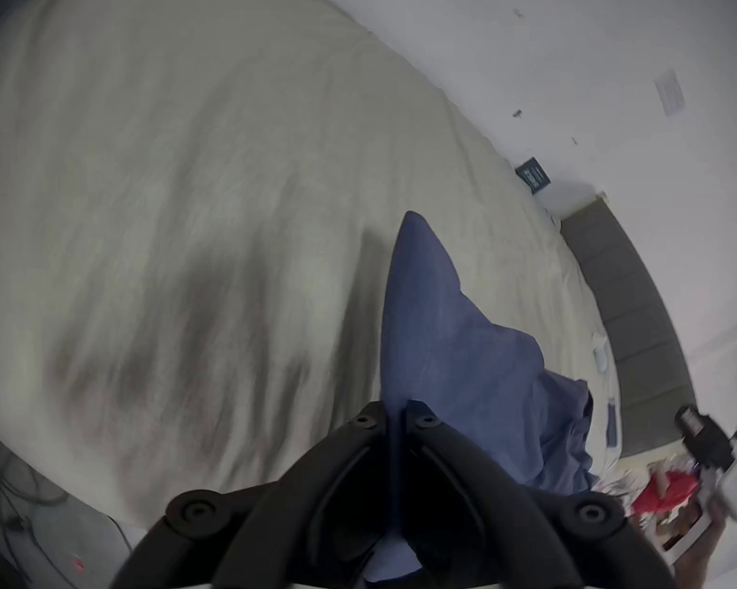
<question>Roughly how much farther back than point (266,259) is point (570,275)? No need to be exact.</question>
<answer>21 in.</answer>
<question>Roughly how much farther back than point (227,387) is point (239,248)? No need to be exact.</question>
<answer>1 in.</answer>
<question>Roughly how much farther back than point (169,299) is point (381,246)? No need to be exact.</question>
<answer>4 in.</answer>
<question>Distance from point (227,387) to point (266,259)? No need to be exact.</question>
<answer>3 in.</answer>
<question>Kindly provide the distance between point (333,489) and point (239,248). No need to be exact.</question>
<answer>6 in.</answer>
<question>How far from the camera would you say point (333,489) is? No need to be exact.</question>
<answer>2 in.</answer>
<question>Compute the norm of the vector from point (570,275) to point (169,299). No need to be exact.</question>
<answer>37 in.</answer>
